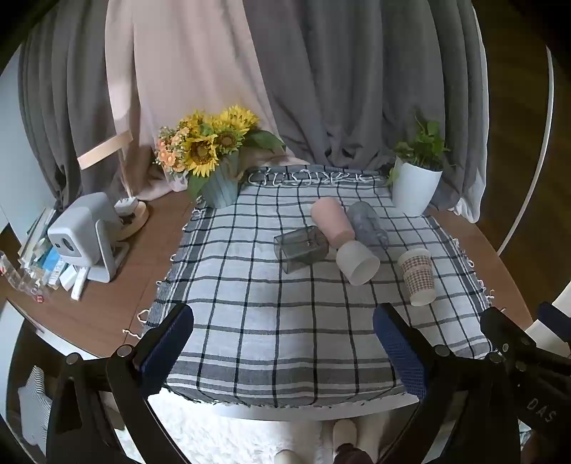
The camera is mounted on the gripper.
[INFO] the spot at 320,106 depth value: 52.7 cm
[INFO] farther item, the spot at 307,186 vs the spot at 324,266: the spot at 307,186
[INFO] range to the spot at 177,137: 40.4 cm
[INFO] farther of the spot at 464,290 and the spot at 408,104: the spot at 408,104
